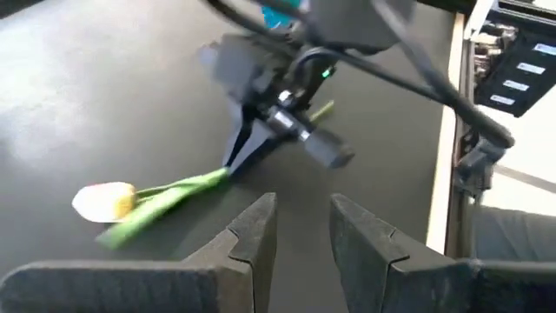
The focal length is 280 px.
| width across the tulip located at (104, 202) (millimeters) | 35 |
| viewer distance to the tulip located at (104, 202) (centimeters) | 24.1 |
